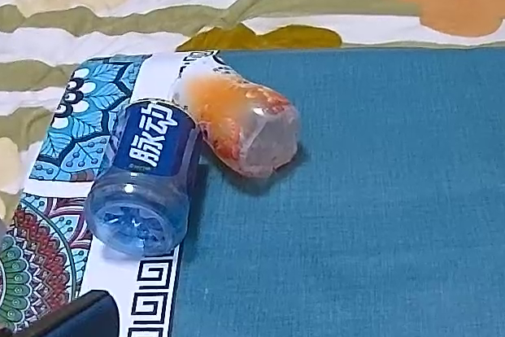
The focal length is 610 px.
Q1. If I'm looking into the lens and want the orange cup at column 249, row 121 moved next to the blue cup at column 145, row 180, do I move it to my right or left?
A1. right

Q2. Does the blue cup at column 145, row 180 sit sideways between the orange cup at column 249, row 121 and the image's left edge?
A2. yes

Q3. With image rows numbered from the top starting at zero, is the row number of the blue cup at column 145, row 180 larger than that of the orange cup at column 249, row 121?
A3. yes

